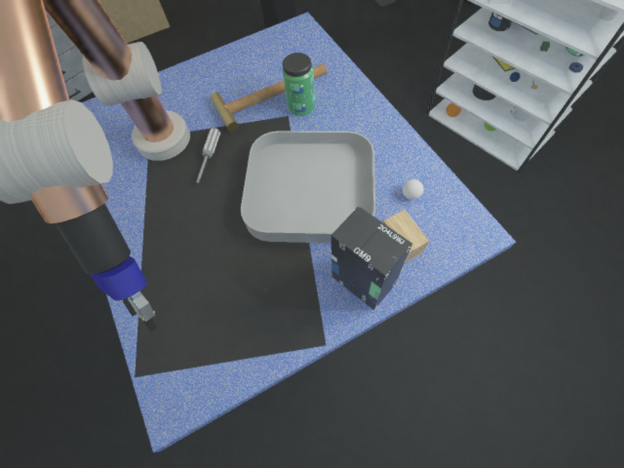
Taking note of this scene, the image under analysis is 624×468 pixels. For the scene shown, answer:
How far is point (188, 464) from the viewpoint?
1.288 meters

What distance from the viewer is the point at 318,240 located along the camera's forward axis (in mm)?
713

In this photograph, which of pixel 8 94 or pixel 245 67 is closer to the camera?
pixel 8 94

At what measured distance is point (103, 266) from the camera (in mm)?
456

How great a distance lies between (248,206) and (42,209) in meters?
0.391

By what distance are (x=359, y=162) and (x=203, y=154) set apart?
0.339 meters

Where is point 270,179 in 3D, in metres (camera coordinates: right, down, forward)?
(-0.088, -0.114, 0.792)

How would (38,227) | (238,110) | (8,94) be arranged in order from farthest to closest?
(38,227)
(238,110)
(8,94)

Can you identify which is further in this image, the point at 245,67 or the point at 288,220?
the point at 245,67

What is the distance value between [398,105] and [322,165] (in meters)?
1.348

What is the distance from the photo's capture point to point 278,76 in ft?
3.071

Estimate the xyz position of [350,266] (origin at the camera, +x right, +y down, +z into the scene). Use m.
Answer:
(0.059, 0.050, 0.574)

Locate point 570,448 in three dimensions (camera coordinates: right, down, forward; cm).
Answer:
(85.8, 71.3, 124.3)

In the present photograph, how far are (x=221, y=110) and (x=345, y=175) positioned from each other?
33.0cm

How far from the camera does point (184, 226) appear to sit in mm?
757

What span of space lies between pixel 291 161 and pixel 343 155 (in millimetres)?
114

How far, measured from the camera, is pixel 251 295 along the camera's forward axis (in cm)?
68.3

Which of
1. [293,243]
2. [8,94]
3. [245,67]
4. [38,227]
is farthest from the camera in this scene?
[38,227]

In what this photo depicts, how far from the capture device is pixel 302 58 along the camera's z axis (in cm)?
77.4

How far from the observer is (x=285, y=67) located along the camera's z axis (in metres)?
0.766

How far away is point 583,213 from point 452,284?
2.241 ft

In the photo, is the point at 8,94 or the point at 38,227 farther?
the point at 38,227

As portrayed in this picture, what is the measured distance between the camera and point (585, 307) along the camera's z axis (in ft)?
4.742
